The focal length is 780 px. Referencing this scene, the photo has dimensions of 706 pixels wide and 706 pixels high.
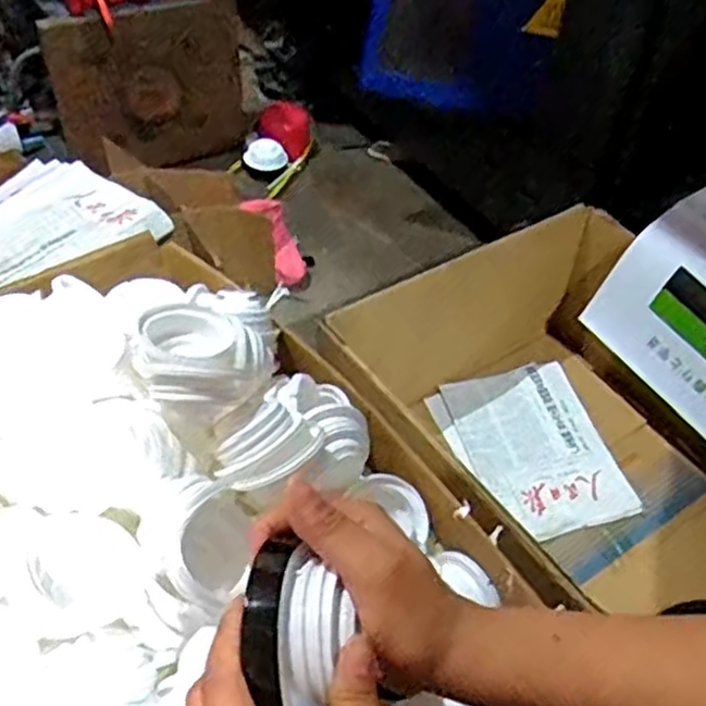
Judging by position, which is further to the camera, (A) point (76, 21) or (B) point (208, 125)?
(B) point (208, 125)

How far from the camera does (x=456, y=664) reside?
328mm

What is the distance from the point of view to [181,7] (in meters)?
1.294

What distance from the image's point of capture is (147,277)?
81.5 cm

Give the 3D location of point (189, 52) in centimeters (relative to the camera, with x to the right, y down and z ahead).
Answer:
(-27.4, -50.5, 133.1)

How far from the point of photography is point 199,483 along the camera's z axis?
571 mm

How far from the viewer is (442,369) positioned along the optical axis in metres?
1.255

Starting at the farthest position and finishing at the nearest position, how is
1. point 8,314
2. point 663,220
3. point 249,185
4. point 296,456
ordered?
point 249,185
point 663,220
point 8,314
point 296,456

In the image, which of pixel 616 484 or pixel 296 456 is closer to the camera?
pixel 296 456

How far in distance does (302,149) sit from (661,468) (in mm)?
933

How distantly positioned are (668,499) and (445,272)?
45.8cm

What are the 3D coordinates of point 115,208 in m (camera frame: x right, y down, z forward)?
(-0.329, -0.201, 1.096)

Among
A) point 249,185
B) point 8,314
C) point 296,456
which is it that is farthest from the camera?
point 249,185

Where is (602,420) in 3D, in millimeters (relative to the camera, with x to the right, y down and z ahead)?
(368, 100, 1132)

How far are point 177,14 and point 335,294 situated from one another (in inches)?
20.65

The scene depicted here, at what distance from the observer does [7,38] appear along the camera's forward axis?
1.461m

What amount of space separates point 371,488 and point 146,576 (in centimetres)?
20.4

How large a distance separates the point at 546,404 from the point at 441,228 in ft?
1.700

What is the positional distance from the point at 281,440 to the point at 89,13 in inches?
37.43

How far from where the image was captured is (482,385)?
1135 mm

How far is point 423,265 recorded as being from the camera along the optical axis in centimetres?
145.0

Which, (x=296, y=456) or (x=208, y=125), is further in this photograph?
(x=208, y=125)

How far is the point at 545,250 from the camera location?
1159 millimetres
